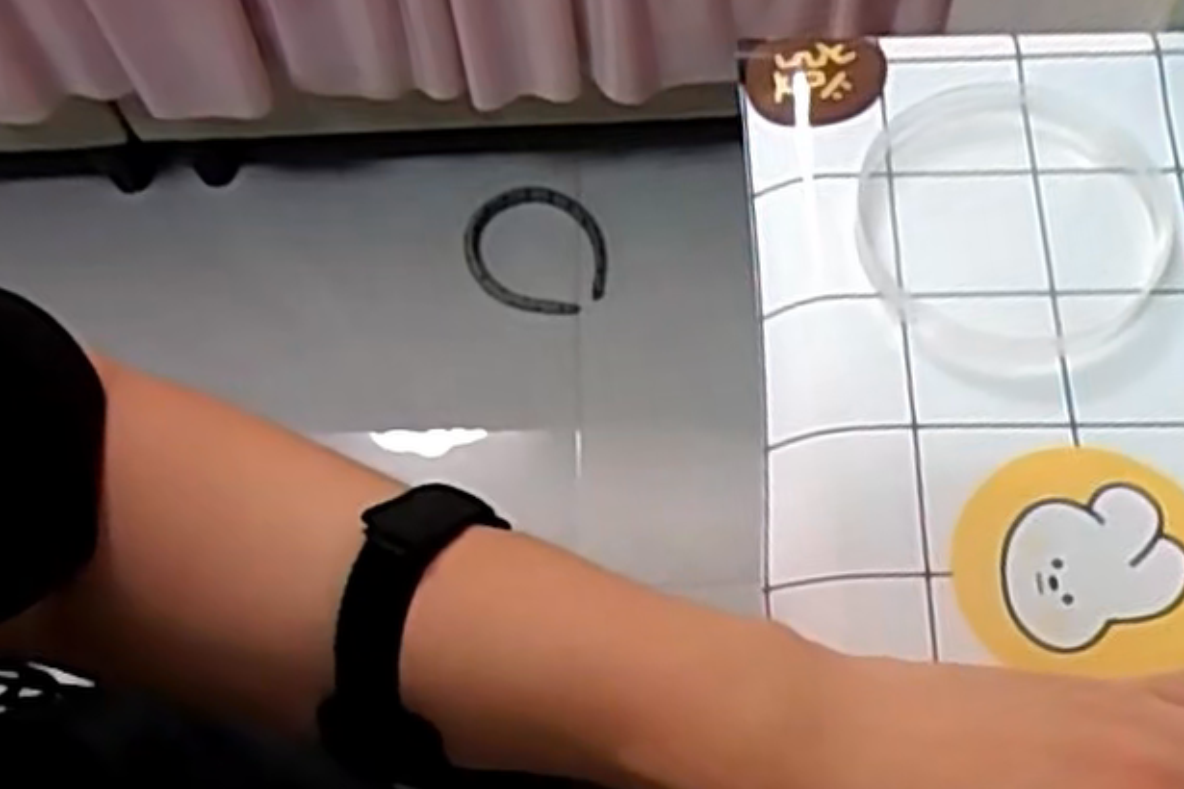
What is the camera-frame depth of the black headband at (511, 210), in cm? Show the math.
Opposite edges: (461, 251), (609, 252)
True span parallel to the image plane ≈ 14.5 cm
Apparent span = √((609 − 461)² + (252 − 251)²) = 148 px
Focal length ≈ 1310 px
Depth = focal length × true span / apparent span = 1310 × 14.5 / 148 = 128.3 cm
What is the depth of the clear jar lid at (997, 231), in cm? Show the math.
Opposite edges: (854, 231), (1178, 231)
True span parallel to the image plane ≈ 10.6 cm
Apparent span = 1178 − 854 = 324 px
Depth = focal length × true span / apparent span = 1310 × 10.6 / 324 = 42.9 cm
